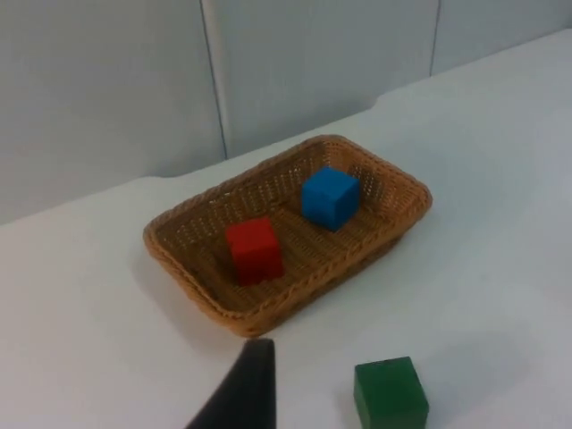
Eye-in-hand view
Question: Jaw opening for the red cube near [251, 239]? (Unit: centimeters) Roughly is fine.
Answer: 5 cm

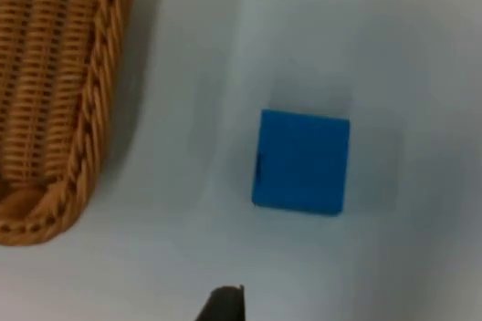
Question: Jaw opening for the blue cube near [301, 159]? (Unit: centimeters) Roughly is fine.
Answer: 5 cm

